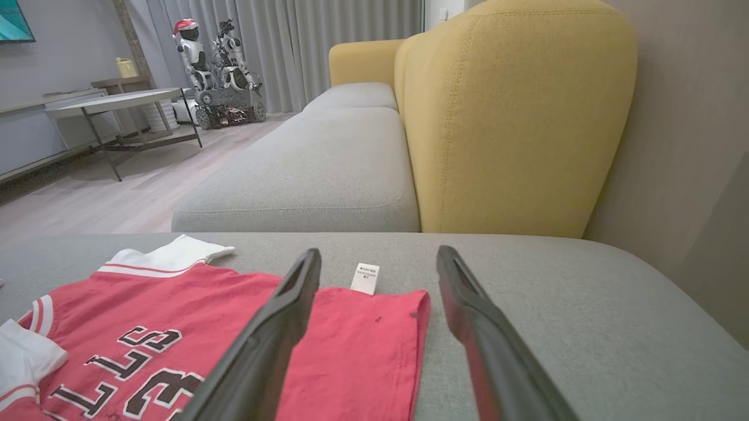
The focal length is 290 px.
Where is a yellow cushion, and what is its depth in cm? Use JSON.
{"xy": [516, 100], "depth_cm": 42.2}
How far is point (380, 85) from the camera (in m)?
2.329
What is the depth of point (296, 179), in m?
0.669
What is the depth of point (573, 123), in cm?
43.3
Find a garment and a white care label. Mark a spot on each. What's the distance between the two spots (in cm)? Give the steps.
Garment: pixel (144, 322), depth: about 28.7 cm
White care label: pixel (365, 275), depth: about 31.3 cm
Difference in the image plane: about 22.9 cm
Depth difference = 31.3 - 28.7 = 2.6 cm
Total distance = sqrt(difference in the image plane^2 + depth difference^2) = sqrt(22.9^2 + 2.6^2) = 23.0 cm
